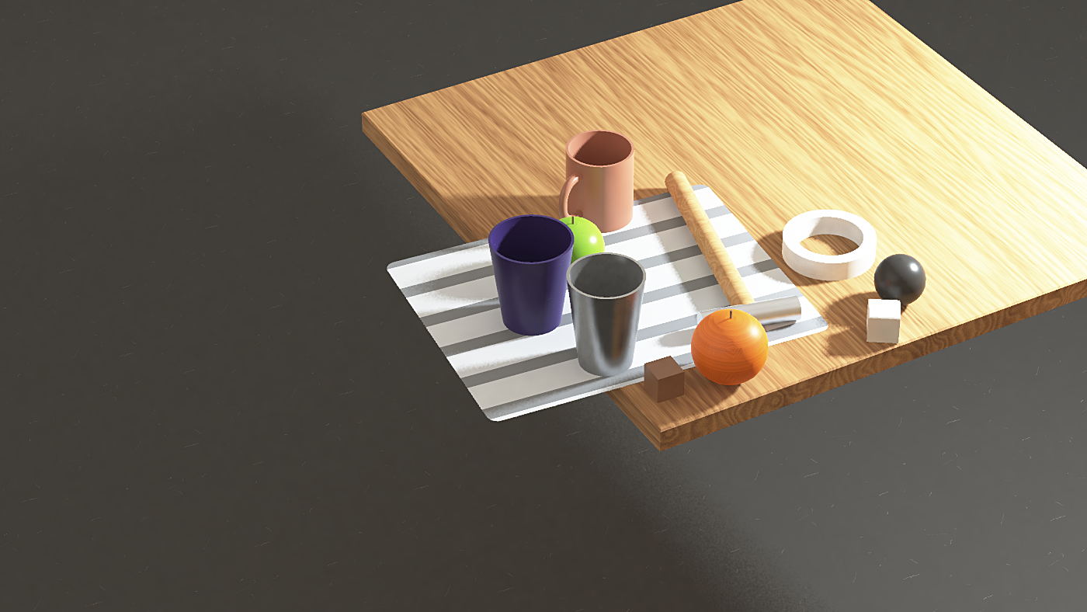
* **the cup at <531, 271> maximum length:** 0.4 feet.
* **grip width for the roll of tape at <824, 262>:** 0.3 feet.
